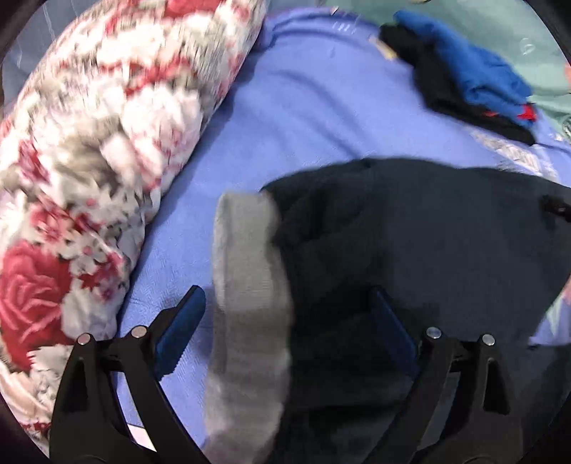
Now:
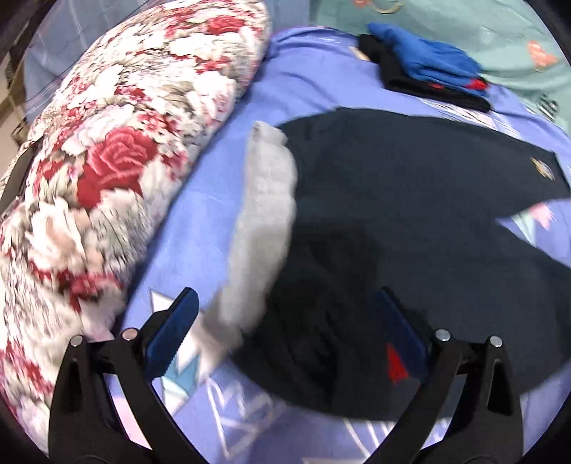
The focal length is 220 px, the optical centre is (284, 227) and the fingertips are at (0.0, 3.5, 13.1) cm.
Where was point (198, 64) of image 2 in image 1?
[134, 76]
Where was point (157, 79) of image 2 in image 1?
[62, 124]
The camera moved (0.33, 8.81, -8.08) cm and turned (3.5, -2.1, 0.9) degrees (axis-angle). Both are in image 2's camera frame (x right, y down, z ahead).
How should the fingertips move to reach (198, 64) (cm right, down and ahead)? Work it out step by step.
In image 1: (134, 76)
Lens distortion: too large to triangulate
Depth ≈ 19.0 cm
Right of the camera ≈ -10.1 cm
Down from the camera ≈ -19.1 cm
From the fingertips = (right, down, depth) - fingertips = (-10.1, -19.1, 19.0) - (0.0, 3.5, 13.1) = (-10.1, -22.6, 5.9) cm
Is that point where the fingertips would close? no
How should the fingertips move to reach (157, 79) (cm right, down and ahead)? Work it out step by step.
In image 1: (62, 124)
Lens distortion: too large to triangulate
Depth ≈ 15.8 cm
Right of the camera ≈ -13.0 cm
Down from the camera ≈ -15.2 cm
From the fingertips = (right, down, depth) - fingertips = (-13.0, -15.2, 15.8) - (0.0, 3.5, 13.1) = (-13.0, -18.7, 2.7) cm
Is that point where the fingertips would close? no
